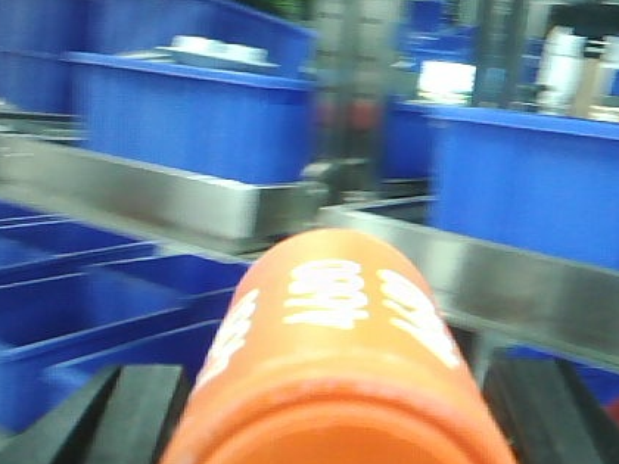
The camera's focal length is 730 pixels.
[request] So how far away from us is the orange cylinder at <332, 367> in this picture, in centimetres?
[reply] roughly 8.4 centimetres
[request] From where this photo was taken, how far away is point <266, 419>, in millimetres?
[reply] roughly 81 millimetres
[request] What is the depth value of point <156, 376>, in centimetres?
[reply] roughly 11.2 centimetres
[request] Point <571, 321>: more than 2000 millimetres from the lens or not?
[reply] no
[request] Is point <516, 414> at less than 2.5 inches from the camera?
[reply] no
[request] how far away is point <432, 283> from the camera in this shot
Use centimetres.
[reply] roughly 86.9 centimetres
